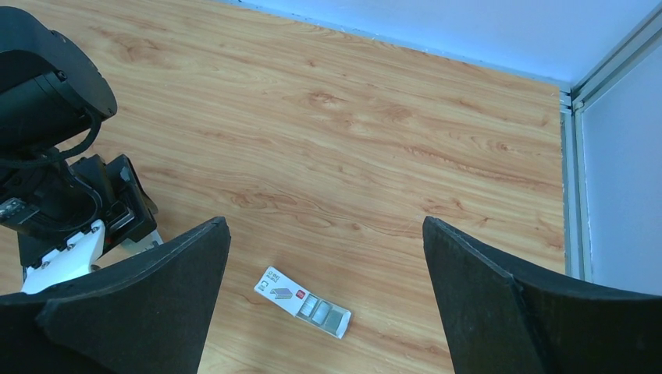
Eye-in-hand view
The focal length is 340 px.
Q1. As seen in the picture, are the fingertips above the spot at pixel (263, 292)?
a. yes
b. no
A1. a. yes

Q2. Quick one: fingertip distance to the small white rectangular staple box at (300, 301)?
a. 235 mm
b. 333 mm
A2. a. 235 mm

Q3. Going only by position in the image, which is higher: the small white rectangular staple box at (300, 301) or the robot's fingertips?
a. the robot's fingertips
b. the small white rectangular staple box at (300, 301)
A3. a. the robot's fingertips

